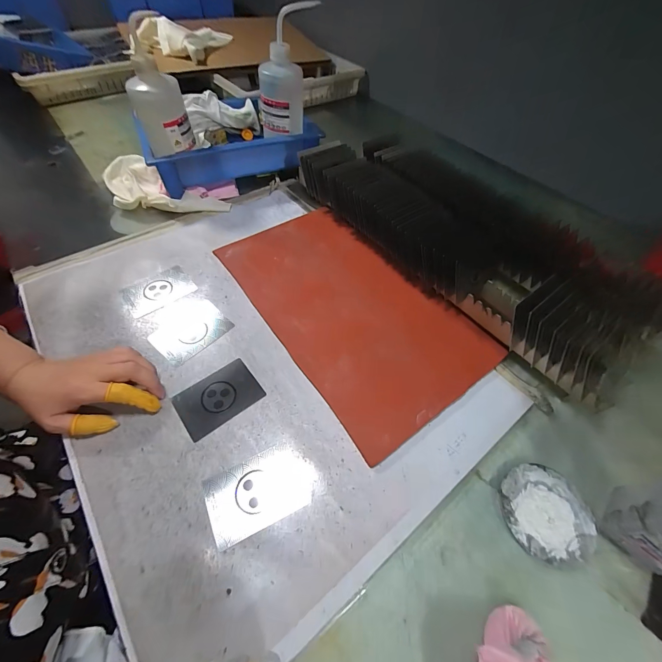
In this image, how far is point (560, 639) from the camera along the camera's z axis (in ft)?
0.818

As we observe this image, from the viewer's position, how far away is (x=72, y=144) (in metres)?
0.715

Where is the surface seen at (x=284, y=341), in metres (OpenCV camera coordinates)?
(-0.060, 0.014, 0.397)

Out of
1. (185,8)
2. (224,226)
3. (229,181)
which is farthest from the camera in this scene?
(185,8)

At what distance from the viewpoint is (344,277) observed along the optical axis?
467mm

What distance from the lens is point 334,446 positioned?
325 mm

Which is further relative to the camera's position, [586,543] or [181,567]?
[586,543]

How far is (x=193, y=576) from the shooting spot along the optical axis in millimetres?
256

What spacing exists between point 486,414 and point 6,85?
1.780 m

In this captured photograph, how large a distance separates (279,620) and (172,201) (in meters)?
0.589

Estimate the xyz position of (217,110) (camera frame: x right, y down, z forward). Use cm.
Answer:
(-22.3, -43.5, 61.4)

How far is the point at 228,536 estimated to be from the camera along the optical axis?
0.274m

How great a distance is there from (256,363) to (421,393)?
198 mm

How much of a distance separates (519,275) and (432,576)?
1.251 ft

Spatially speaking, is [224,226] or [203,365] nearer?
[203,365]

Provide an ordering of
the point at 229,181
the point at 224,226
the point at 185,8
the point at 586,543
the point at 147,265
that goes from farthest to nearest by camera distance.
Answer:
the point at 185,8, the point at 229,181, the point at 224,226, the point at 147,265, the point at 586,543

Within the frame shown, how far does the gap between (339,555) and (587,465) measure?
285 mm

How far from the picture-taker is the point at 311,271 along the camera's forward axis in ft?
1.551

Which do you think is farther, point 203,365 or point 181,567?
point 203,365

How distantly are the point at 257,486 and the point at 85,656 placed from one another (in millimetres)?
148

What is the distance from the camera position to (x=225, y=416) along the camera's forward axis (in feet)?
1.111

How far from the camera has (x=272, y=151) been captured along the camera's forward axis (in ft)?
1.871

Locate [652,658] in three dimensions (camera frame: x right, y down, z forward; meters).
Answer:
(0.255, 0.260, 0.247)
